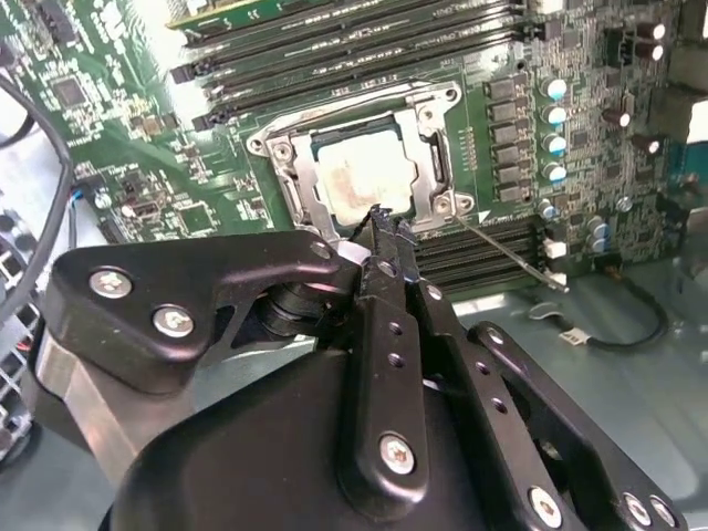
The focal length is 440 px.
Let me know the depth of the thin metal locking lever at column 509, row 252. (in centimeters) No need to be exact.
~24 centimetres
What's the distance between the thin metal locking lever at column 509, row 252 and the cpu cover at column 426, row 138? (in centimeters) No need to be exact.
~8 centimetres
Is the gap between the camera and the cpu cover at column 426, row 138 smaller than 10 centimetres?
nope
